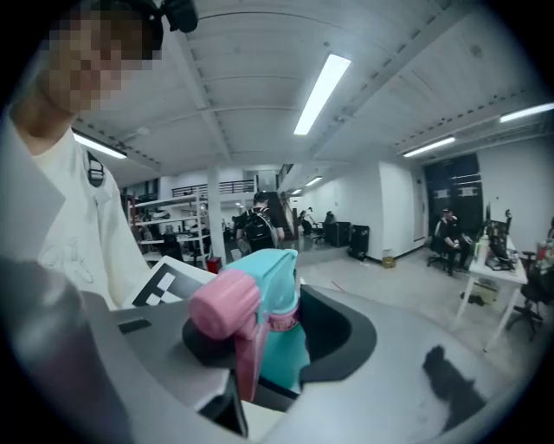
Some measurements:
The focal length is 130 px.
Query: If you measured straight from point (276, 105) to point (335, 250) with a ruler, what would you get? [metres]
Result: 3.98m
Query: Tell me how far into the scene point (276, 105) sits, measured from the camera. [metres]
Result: 1.62m
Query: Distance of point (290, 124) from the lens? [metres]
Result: 2.18m
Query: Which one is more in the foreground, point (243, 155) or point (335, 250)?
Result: Point (243, 155)
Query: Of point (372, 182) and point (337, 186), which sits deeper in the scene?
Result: Point (337, 186)
